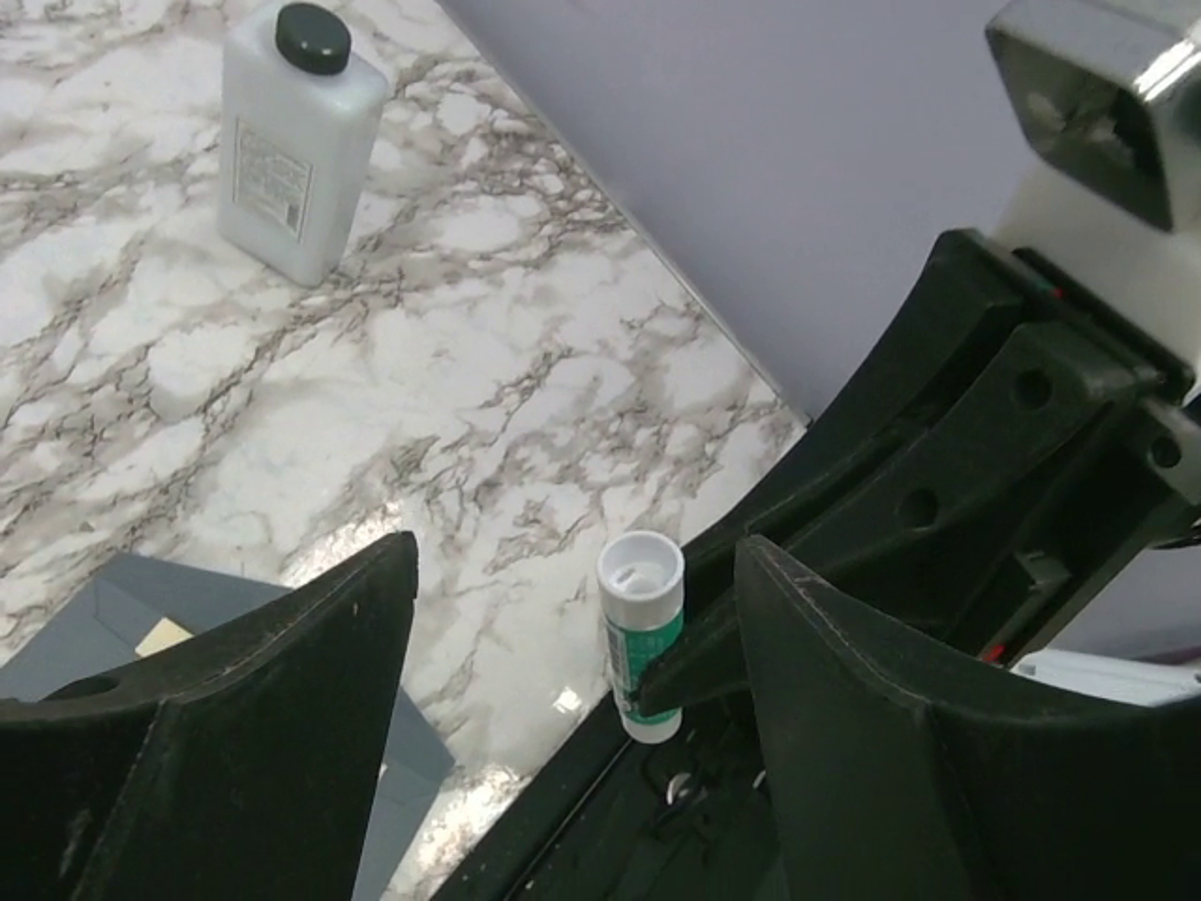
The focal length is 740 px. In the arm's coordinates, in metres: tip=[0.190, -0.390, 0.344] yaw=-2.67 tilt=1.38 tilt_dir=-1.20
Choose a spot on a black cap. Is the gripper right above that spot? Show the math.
Black cap: pixel (314, 38)
Where the gripper would land: (329, 736)
Gap right in the image ≈ -0.085 m
Gap up in the image ≈ 0.305 m
Image right, in the arm's axes = (cos(yaw), sin(yaw)) = (cos(-2.67), sin(-2.67)) = (-0.891, -0.454)
Image up, in the arm's axes = (-sin(yaw), cos(yaw)) = (0.454, -0.891)
Move = gap right * image right + gap up * image up = -0.085 * (-0.891, -0.454) + 0.305 * (0.454, -0.891) = (0.214, -0.233) m
Target = tip + move = (0.190, -0.390) + (0.214, -0.233) = (0.404, -0.623) m
Distance to move = sqrt(0.214^2 + (-0.233)^2) = 0.316 m
Lined up (within 0.02 m)? 0.316 >= 0.02, so no
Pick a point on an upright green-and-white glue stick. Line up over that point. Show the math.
Upright green-and-white glue stick: pixel (638, 629)
Where the gripper would land: (329, 736)
Gap right in the image ≈ 0.023 m
Gap up in the image ≈ -0.010 m, ignoring height (the point only appears above the landing spot because of the viewpoint)
Image right, in the arm's axes = (cos(yaw), sin(yaw)) = (cos(-2.67), sin(-2.67)) = (-0.891, -0.454)
Image up, in the arm's axes = (-sin(yaw), cos(yaw)) = (0.454, -0.891)
Move = gap right * image right + gap up * image up = 0.023 * (-0.891, -0.454) + (-0.010) * (0.454, -0.891) = (-0.025, -0.002) m
Target = tip + move = (0.190, -0.390) + (-0.025, -0.002) = (0.165, -0.392) m
Distance to move = sqrt((-0.025)^2 + (-0.002)^2) = 0.025 m
Lined up before the move (within 0.02 m)? 0.025 >= 0.02, so no
